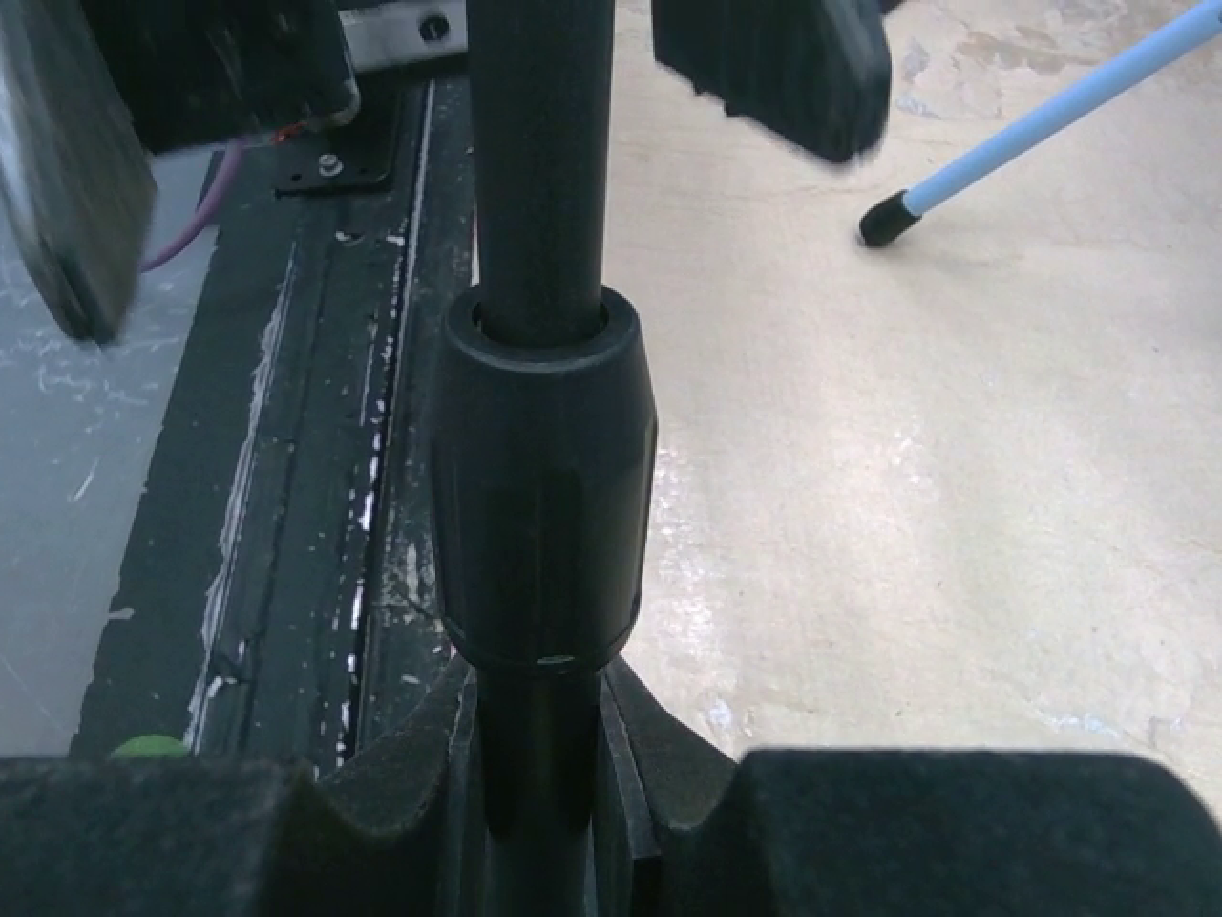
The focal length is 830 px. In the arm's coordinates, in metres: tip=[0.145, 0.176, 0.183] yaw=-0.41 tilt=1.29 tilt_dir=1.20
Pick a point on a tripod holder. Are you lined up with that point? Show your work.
Tripod holder: pixel (547, 803)
Going straight down, the gripper lands at: (540, 672)
Offset right in the image ~ 0.005 m
Offset up in the image ~ -0.026 m
Image right, in the arm's axes = (cos(yaw), sin(yaw)) = (cos(-0.41), sin(-0.41)) = (0.917, -0.399)
Image up, in the arm's axes = (-sin(yaw), cos(yaw)) = (0.399, 0.917)
Move = offset right * image right + offset up * image up = 0.005 * (0.917, -0.399) + (-0.026) * (0.399, 0.917) = (-0.006, -0.026) m
Target = tip + move = (0.145, 0.176) + (-0.006, -0.026) = (0.139, 0.150) m
Distance to move = sqrt((-0.006)**2 + (-0.026)**2) = 0.027 m
Lined up (within 0.02 m)? 0.027 >= 0.02, so no
